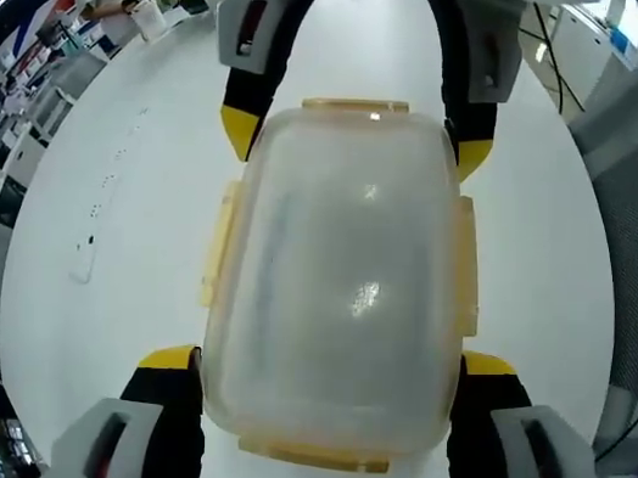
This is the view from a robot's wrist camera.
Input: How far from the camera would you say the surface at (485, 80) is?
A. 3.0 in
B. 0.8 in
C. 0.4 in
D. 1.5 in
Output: A. 3.0 in
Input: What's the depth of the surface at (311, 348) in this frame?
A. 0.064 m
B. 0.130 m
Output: B. 0.130 m
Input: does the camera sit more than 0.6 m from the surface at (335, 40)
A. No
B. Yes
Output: A. No
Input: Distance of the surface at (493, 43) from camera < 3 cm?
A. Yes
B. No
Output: B. No
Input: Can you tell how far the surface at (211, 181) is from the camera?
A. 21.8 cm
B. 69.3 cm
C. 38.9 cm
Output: A. 21.8 cm
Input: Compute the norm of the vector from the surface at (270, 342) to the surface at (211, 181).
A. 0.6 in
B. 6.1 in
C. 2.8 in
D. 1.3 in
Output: B. 6.1 in
